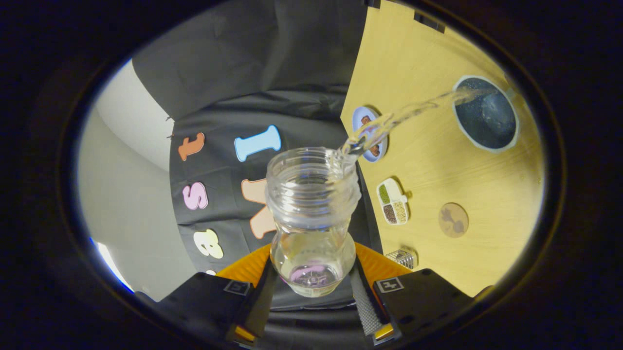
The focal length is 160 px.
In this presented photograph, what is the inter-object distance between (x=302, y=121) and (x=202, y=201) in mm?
848

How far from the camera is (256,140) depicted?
87.8 centimetres

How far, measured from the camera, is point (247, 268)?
0.091m

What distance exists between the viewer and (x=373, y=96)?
0.405 metres

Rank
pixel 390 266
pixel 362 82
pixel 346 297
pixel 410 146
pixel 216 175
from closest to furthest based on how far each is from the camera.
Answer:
pixel 390 266 < pixel 410 146 < pixel 362 82 < pixel 346 297 < pixel 216 175

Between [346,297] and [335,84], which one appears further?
[335,84]

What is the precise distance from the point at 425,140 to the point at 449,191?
128mm

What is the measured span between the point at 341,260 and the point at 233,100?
48.71 inches

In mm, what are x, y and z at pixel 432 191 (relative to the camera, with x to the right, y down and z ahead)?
(244, 26, 271)

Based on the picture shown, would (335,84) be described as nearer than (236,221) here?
No

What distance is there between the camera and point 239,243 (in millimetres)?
771

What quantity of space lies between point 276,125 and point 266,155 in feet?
0.724

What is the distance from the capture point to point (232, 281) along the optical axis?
0.066 meters

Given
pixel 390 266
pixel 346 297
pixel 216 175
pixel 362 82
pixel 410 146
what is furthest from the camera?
pixel 216 175

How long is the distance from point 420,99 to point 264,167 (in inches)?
31.35

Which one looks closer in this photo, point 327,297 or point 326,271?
point 326,271

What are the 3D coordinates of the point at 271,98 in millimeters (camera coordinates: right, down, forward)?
(-300, -631, 907)

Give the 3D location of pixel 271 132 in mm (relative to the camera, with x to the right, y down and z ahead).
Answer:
(-265, -327, 881)

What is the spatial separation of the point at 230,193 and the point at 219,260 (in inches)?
20.58

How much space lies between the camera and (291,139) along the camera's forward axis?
864mm

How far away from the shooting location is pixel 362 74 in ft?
1.327

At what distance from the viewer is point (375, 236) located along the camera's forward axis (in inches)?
28.93

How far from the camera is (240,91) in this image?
2.753 feet
